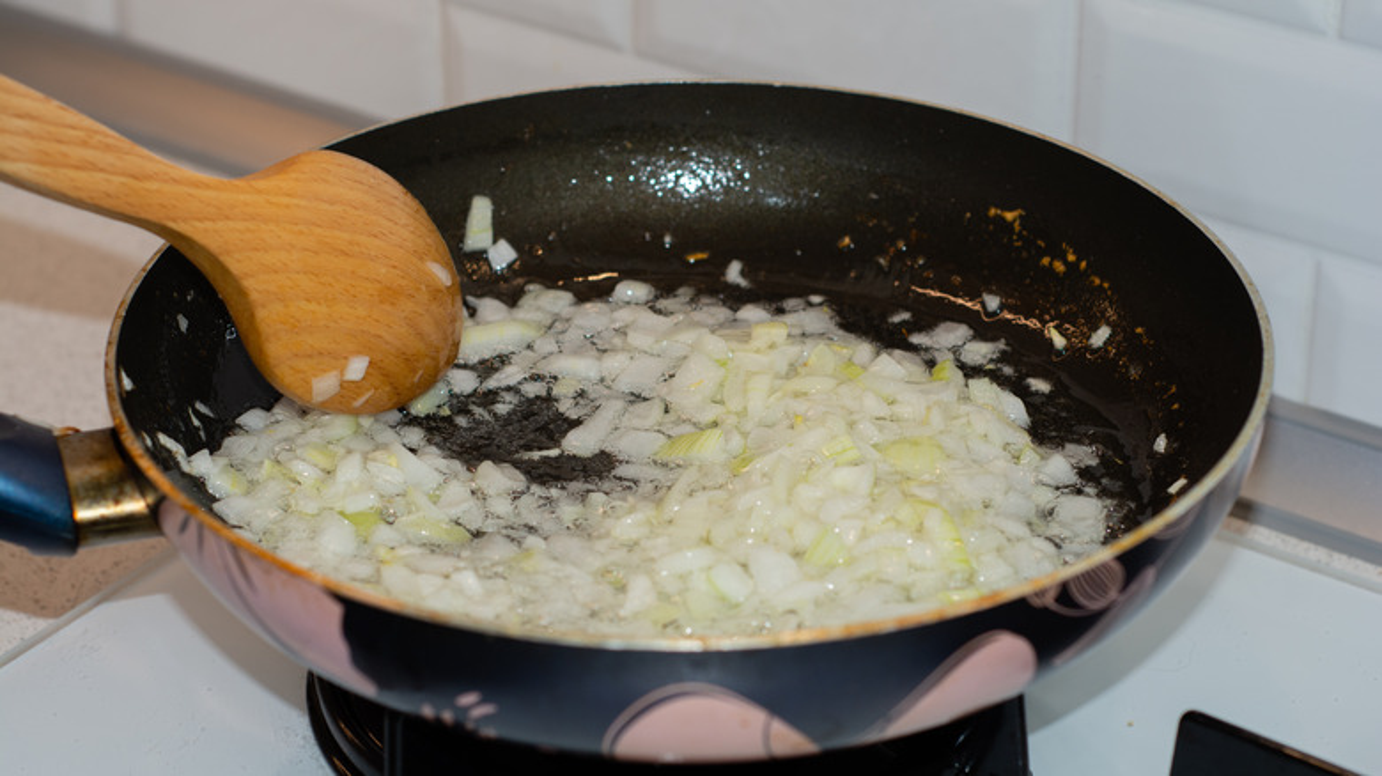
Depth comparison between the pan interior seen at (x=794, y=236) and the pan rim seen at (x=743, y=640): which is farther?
It would be the pan interior.
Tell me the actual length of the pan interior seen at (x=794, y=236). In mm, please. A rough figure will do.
Probably 284mm.
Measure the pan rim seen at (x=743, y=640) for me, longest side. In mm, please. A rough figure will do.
That's around 211mm.
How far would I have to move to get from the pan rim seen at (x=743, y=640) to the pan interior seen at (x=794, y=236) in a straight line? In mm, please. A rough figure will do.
225mm or so.
